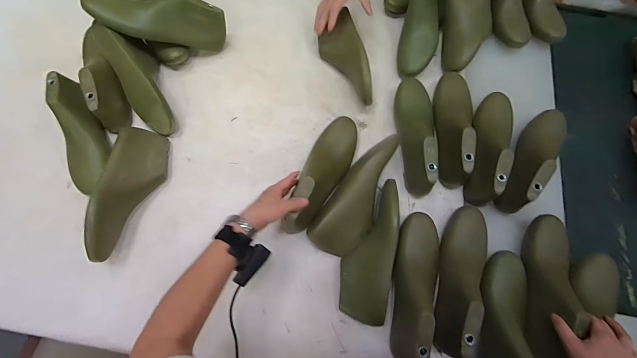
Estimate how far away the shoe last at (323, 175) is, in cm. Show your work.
Opposite edges: (350, 118), (292, 233)
Physical size: about 26.5 cm
Size in pixels = sqrt((350 - 292)^2 + (233 - 118)^2) = 129 px
Focal length: about 270 px
Distance from the camera = focal length * physical size / size in pixels = 270 * 26.5 / 129 = 55.5 cm
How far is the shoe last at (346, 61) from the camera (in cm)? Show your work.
Opposite edges: (336, 21), (371, 103)
Physical size: about 21.2 cm
Size in pixels = sqrt((371 - 336)^2 + (103 - 21)^2) = 89 px
Distance from the camera = focal length * physical size / size in pixels = 270 * 21.2 / 89 = 64.3 cm
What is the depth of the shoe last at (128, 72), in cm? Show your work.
Opposite edges: (102, 25), (165, 135)
Physical size: about 28.3 cm
Size in pixels = sqrt((165 - 102)^2 + (135 - 25)^2) = 127 px
Distance from the camera = focal length * physical size / size in pixels = 270 * 28.3 / 127 = 60.2 cm
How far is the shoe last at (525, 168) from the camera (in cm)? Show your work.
Opposite edges: (554, 109), (514, 212)
Physical size: about 23.5 cm
Size in pixels = sqrt((554 - 514)^2 + (212 - 109)^2) = 110 px
Distance from the camera = focal length * physical size / size in pixels = 270 * 23.5 / 110 = 57.7 cm
